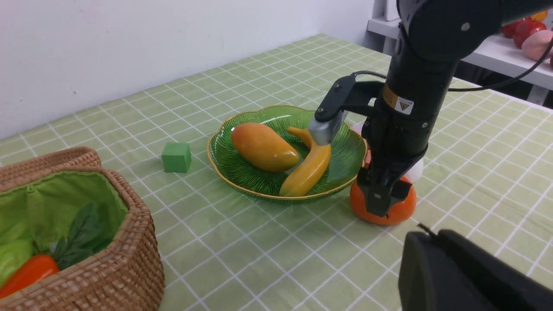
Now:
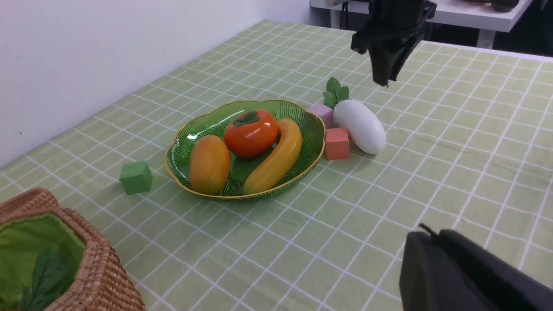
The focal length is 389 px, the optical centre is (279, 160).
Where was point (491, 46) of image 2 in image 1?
[541, 103]
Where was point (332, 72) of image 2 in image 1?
hidden
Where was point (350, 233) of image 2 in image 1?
[375, 256]
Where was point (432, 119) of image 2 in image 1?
[474, 162]
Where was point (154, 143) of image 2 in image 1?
[197, 129]
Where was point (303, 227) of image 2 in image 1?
[328, 240]
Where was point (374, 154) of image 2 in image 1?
[409, 184]
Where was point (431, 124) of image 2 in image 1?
[472, 168]
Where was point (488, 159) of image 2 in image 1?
[525, 214]
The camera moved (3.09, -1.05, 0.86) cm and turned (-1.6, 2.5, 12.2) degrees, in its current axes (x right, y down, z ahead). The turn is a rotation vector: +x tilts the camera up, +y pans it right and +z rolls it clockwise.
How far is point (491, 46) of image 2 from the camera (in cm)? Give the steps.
Same point in image 1: (541, 103)
Lens distortion: small
Corrected for the turn = (541, 103) rotated by (1.6, -2.5, -12.2) degrees = (500, 42)
Disparity in x = 500 - 491 = 9 px, too small to triangulate
Depth by eye ~ 94.2 cm
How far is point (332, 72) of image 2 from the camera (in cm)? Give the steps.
Same point in image 1: hidden, so can't triangulate
Depth by eye ~ 81.2 cm
